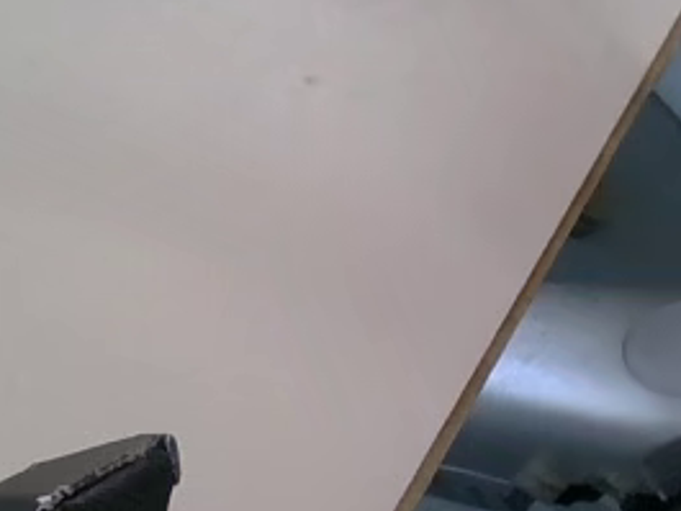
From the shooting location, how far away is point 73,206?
6.28 inches

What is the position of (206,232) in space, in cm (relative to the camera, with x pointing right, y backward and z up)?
(-2.1, -16.8, 0.3)

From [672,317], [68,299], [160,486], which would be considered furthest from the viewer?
[672,317]

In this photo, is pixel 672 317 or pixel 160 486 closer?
pixel 160 486

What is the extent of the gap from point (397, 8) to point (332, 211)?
0.057m

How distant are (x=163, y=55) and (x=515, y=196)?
73 millimetres

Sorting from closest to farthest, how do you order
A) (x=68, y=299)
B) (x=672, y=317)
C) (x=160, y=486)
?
(x=160, y=486) < (x=68, y=299) < (x=672, y=317)

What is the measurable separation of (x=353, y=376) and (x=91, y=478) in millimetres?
87

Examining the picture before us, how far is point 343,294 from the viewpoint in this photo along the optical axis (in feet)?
0.573

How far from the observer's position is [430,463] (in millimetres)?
166

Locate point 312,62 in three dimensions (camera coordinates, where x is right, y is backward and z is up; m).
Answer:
(-0.005, -0.198, 0.036)

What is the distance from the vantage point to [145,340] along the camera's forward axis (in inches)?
6.02

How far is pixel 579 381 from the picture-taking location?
15.75 inches

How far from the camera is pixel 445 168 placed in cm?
20.1

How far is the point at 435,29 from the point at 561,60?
34mm

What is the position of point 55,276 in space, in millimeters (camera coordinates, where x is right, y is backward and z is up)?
(-41, -152, -3)

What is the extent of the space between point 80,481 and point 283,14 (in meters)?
0.136

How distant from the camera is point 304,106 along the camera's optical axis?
0.192 m

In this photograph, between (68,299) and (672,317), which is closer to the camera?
(68,299)

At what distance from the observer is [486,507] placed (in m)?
0.445

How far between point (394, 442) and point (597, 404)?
244mm

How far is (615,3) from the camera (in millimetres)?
258
